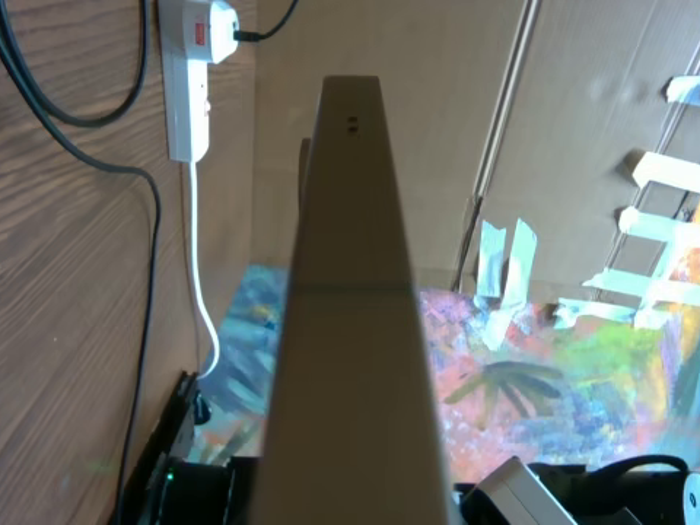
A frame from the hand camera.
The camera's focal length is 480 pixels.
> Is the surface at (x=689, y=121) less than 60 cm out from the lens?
No.
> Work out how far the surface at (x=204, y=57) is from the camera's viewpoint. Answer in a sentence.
It's 41.9 cm away.
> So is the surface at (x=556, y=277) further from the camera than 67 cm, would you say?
Yes.
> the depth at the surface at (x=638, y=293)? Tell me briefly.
103.5 cm, roughly.
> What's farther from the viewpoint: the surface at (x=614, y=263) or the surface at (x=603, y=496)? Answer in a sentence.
It would be the surface at (x=614, y=263).
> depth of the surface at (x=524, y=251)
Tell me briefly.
Maybe 99.3 cm.
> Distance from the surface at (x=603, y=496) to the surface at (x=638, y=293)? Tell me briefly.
Best guess: 92.1 cm.
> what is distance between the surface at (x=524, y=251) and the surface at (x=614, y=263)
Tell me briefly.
Roughly 19.9 cm in a straight line.
